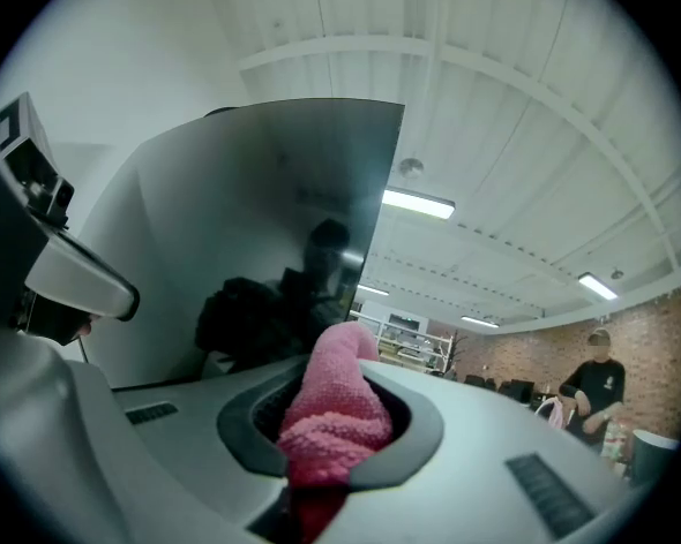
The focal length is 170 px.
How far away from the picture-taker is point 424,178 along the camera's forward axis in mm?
1580

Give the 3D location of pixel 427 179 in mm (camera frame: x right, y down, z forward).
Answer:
(904, -952, 1574)

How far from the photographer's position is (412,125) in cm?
112.8

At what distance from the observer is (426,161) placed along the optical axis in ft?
4.603

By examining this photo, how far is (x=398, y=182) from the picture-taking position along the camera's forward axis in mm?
1753

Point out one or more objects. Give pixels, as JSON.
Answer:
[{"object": "cloth", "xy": [332, 421]}, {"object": "screen", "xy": [263, 231]}]

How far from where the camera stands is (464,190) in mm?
1504

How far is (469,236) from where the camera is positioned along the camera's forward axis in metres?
2.038

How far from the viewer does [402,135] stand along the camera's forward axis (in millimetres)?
1248

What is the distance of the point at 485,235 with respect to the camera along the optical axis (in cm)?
193.7
